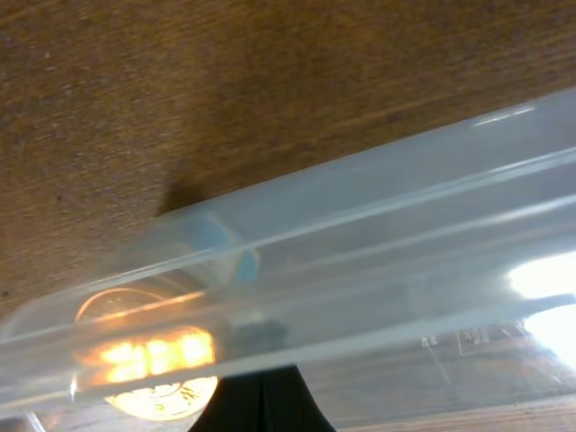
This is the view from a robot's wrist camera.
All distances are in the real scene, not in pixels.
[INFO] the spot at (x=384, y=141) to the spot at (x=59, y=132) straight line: 4 in
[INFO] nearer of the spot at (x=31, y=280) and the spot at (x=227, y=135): the spot at (x=227, y=135)
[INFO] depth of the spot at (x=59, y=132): 5 in
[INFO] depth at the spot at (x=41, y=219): 6 in
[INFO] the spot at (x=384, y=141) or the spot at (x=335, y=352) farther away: the spot at (x=335, y=352)
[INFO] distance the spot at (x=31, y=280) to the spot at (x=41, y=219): 1 in
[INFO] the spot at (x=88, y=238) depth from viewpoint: 6 in
